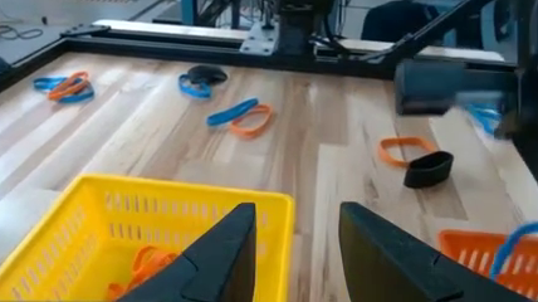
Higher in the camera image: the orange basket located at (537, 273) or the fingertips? The fingertips
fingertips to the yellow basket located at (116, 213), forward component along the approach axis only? Around 16.2 cm
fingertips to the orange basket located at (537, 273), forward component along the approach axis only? Around 11.8 cm
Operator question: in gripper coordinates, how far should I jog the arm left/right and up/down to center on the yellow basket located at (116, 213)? Left 11.8 cm; down 8.6 cm
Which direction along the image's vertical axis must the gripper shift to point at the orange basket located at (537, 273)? Down
